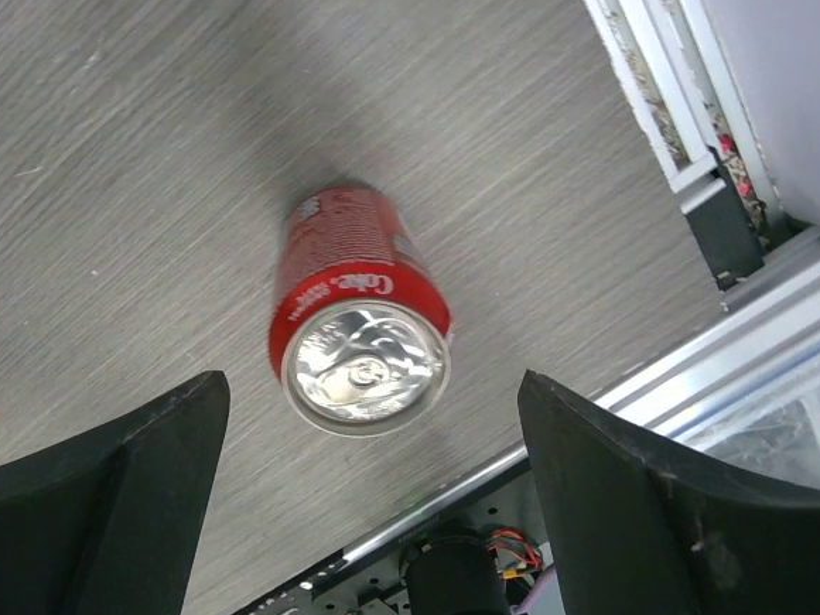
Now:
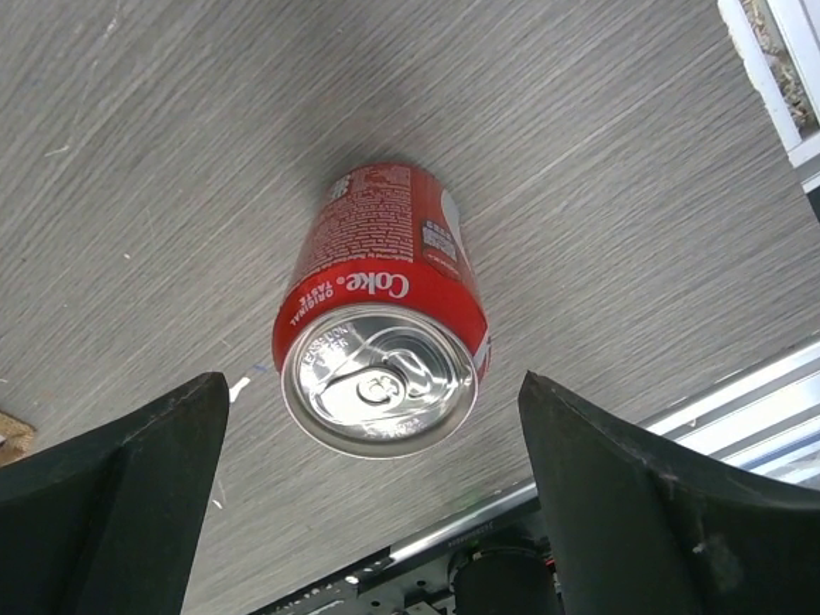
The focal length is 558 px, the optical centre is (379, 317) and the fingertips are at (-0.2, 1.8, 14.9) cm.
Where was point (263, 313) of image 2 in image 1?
[228, 325]
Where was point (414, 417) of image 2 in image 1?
[396, 397]
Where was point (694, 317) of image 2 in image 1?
[604, 318]
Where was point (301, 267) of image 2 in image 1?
[292, 273]
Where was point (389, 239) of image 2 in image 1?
[369, 247]
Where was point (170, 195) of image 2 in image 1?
[141, 214]
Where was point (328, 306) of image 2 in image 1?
[324, 303]
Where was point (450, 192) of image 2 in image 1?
[401, 212]
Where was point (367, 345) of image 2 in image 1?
[355, 336]
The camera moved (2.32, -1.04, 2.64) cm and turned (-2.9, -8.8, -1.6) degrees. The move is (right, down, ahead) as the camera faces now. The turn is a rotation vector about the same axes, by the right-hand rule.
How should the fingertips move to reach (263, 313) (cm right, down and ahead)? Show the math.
Match in image 1: (228, 325)
Lens distortion: small
With the camera's turn undone = (228, 325) rotated by (2.9, 8.8, 1.6) degrees = (317, 294)
Parallax in x = 317 - 263 = 54 px
Pixels from centre = 317 - 379 = -62 px
Depth = (focal length × move right - pixels from centre × move ahead) / parallax = (558 × 2.32 - (-62) × 2.64) / 54 = (1294.56 - (-163.68)) / 54 = 1458.24 / 54 = 27.0 cm
Right of the camera = (x - centre x) × depth / focal length = (263 - 379) × 27.0 / 558 = -5.6 cm
Down from the camera = (y - centre y) × depth / focal length = (313 - 317) × 27.0 / 558 = -0.2 cm
From the fingertips = (right, down, depth) - fingertips = (-5.6, -0.2, 27.0) - (-0.2, 1.8, 14.9) = (-5.4, -2.0, 12.1) cm
Between the fingers? no
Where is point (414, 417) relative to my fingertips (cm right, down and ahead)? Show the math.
Match in image 1: (396, 397)
Lens distortion: small
With the camera's turn undone = (396, 397) rotated by (2.9, 8.8, 1.6) degrees = (481, 371)
Parallax in x = 481 - 414 = 67 px
Pixels from centre = 481 - 379 = 102 px
Depth = (focal length × move right - pixels from centre × move ahead) / parallax = (558 × 2.32 - 102 × 2.64) / 67 = (1294.56 - 269.28) / 67 = 1025.28 / 67 = 15.3 cm
Right of the camera = (x - centre x) × depth / focal length = (414 - 379) × 15.3 / 558 = 1.0 cm
Down from the camera = (y - centre y) × depth / focal length = (417 - 317) × 15.3 / 558 = 2.7 cm
From the fingertips = (right, down, depth) - fingertips = (1.0, 2.7, 15.3) - (-0.2, 1.8, 14.9) = (1.2, 0.9, 0.4) cm
Between the fingers? yes
